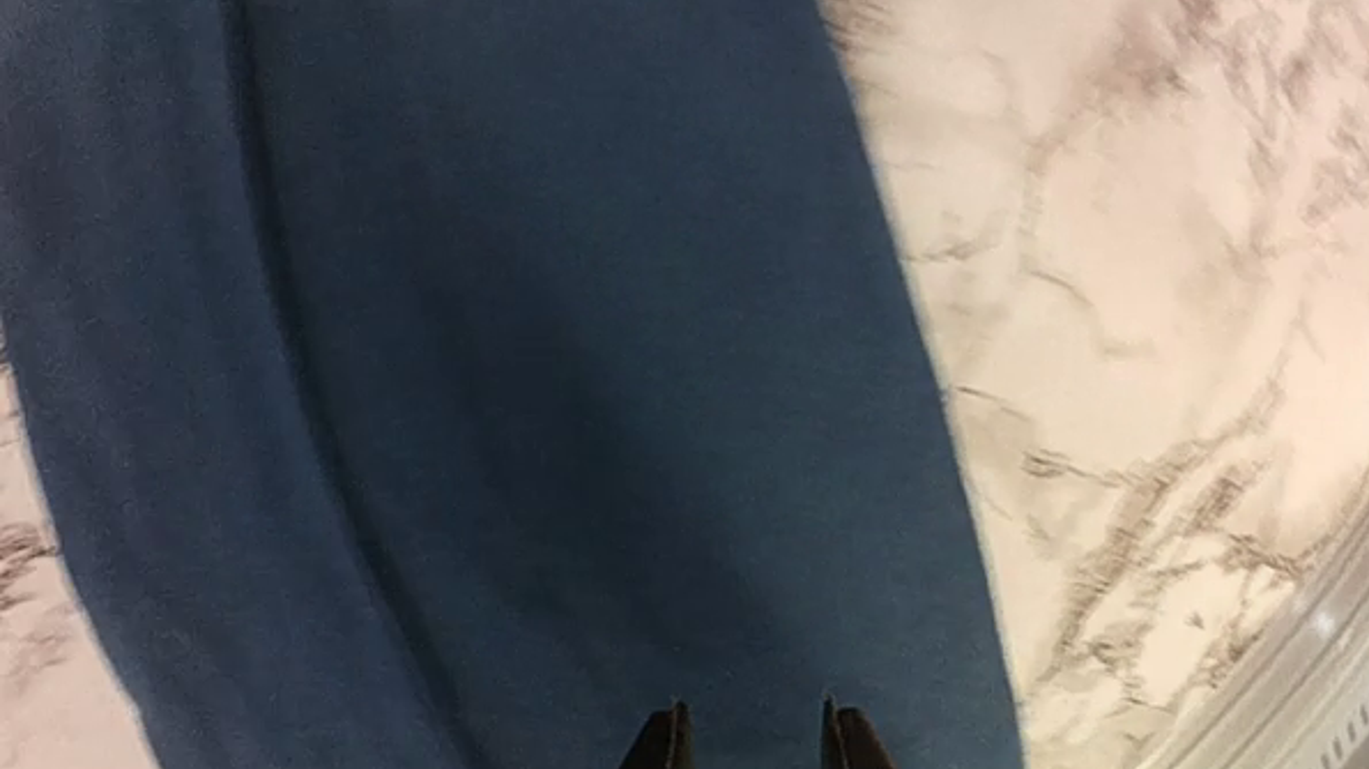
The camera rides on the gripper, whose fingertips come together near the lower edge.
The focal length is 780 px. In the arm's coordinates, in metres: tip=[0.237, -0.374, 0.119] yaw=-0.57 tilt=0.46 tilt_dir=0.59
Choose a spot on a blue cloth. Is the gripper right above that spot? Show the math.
Blue cloth: pixel (477, 383)
Spot straight below the gripper: (680, 544)
Error right in the image ≈ -0.050 m
Error up in the image ≈ 0.043 m
Image right, in the arm's axes = (cos(yaw), sin(yaw)) = (cos(-0.57), sin(-0.57)) = (0.842, -0.540)
Image up, in the arm's axes = (-sin(yaw), cos(yaw)) = (0.540, 0.842)
Move = error right × image right + error up × image up = -0.050 × (0.842, -0.540) + 0.043 × (0.540, 0.842) = (-0.019, 0.063) m
Goal = tip + move = (0.237, -0.374) + (-0.019, 0.063) = (0.218, -0.311) m
Length of the move = √((-0.019)² + 0.063²) = 0.066 m
Lined up (within 0.02 m)? 0.066 ≥ 0.02, so no
